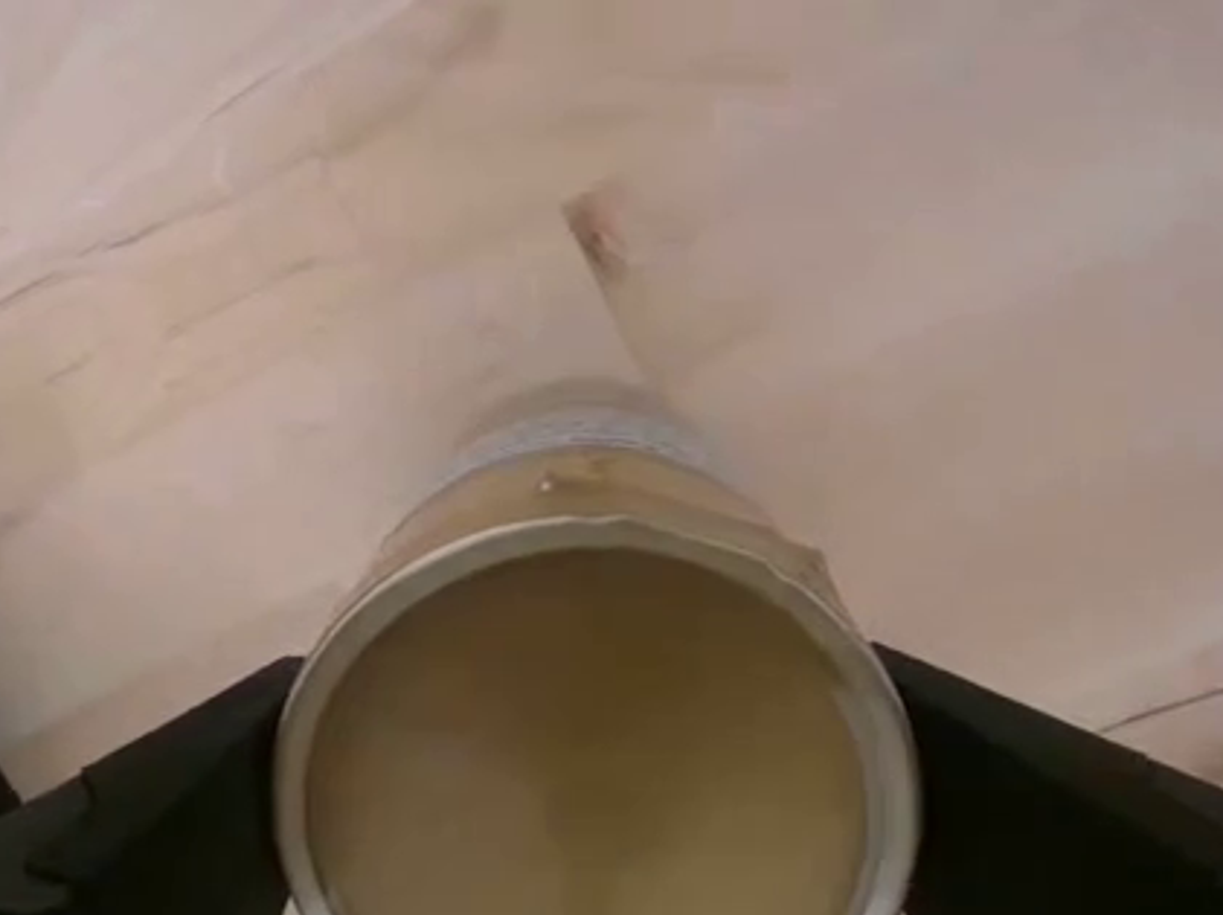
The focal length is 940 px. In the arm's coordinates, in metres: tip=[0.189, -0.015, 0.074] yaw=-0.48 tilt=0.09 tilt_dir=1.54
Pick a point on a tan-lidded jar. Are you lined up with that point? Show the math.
Tan-lidded jar: at (596, 756)
Spot straight below the gripper: (571, 696)
Offset right in the picture ≈ 0.002 m
Offset up in the picture ≈ 0.003 m
Picture right, in the arm's axes = (cos(yaw), sin(yaw)) = (cos(-0.48), sin(-0.48)) = (0.887, -0.462)
Picture up, in the arm's axes = (-sin(yaw), cos(yaw)) = (0.462, 0.887)
Move = offset right * picture right + offset up * picture up = 0.002 * (0.887, -0.462) + 0.003 * (0.462, 0.887) = (0.003, 0.002) m
Goal = tip + move = (0.189, -0.015) + (0.003, 0.002) = (0.192, -0.013) m
Distance to move = sqrt(0.003^2 + 0.002^2) = 0.004 m
Lined up (within 0.02 m)? 0.004 < 0.02, so yes
